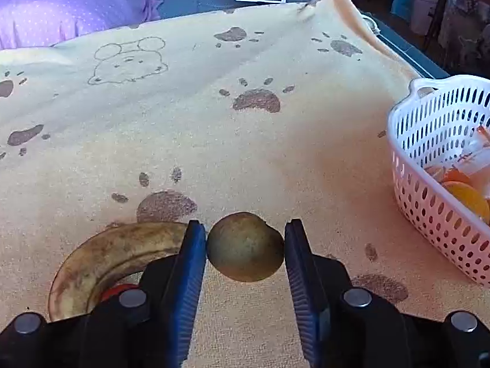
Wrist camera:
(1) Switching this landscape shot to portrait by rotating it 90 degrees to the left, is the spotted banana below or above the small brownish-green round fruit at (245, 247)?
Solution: below
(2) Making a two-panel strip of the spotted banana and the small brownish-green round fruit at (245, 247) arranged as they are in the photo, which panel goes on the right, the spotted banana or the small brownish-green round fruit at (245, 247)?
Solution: the small brownish-green round fruit
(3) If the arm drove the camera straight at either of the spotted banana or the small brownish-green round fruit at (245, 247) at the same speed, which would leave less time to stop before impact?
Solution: the small brownish-green round fruit
